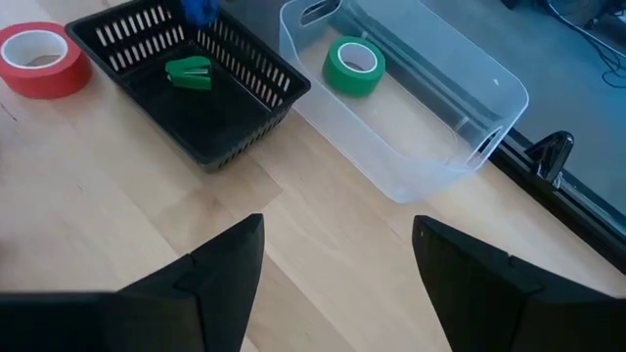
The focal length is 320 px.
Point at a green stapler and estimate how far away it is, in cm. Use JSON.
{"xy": [188, 72], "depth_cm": 28.4}
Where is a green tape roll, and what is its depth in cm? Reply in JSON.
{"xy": [354, 65], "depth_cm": 34.5}
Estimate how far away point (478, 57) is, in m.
0.29
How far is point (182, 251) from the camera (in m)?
0.23
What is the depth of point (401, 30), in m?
0.33
